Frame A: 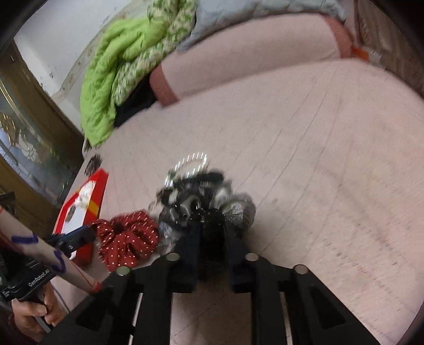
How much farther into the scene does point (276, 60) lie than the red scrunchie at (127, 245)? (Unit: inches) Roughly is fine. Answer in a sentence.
Point (276, 60) sits 9 in further back.

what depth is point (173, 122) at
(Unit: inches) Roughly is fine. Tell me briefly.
Depth: 16 in.

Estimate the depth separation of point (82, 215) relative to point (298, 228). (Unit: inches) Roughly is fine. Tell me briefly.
About 8 in.

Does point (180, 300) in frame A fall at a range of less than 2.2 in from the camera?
no

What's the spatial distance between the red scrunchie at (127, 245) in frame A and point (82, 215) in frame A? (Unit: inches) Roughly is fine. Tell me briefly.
About 12 in.

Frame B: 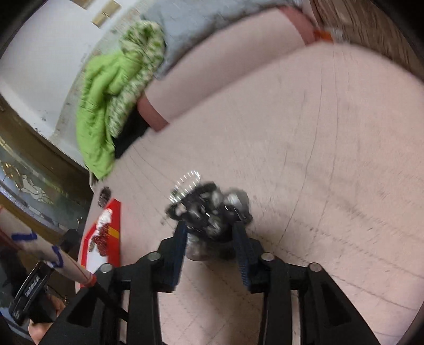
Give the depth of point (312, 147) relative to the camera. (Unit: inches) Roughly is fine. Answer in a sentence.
Point (312, 147) sits about 7 in away.

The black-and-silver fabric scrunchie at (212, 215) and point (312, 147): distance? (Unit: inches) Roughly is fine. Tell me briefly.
Around 6 in, point to point.

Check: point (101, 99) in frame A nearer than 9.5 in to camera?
no

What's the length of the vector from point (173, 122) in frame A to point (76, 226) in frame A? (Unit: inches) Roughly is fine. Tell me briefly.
roughly 15 in

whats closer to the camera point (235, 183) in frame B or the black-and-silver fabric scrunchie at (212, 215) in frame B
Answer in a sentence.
I'd say the black-and-silver fabric scrunchie at (212, 215) in frame B.

